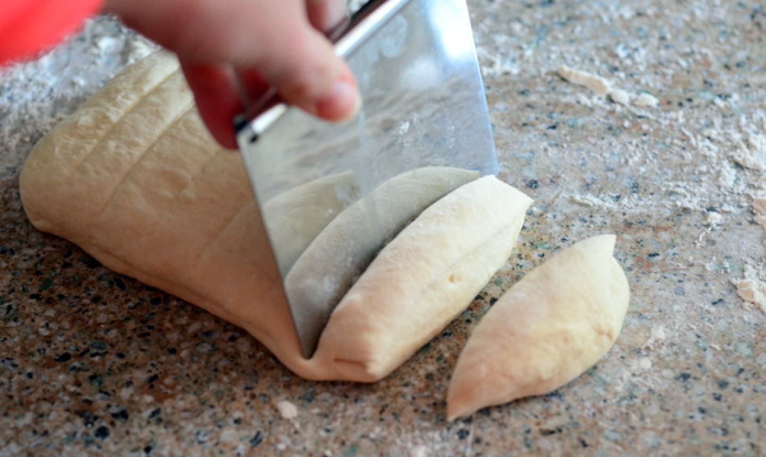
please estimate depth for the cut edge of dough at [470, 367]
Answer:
About 0.560 m from the camera.
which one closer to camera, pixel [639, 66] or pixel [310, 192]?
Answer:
Closer: pixel [310, 192]
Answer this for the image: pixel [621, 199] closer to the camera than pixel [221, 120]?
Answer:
Nope.
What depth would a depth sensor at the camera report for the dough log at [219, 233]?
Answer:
That's 0.613 m.
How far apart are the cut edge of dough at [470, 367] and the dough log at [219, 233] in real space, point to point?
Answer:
About 0.143 m, straight-line.
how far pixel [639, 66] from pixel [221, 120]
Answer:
About 0.310 m apart.
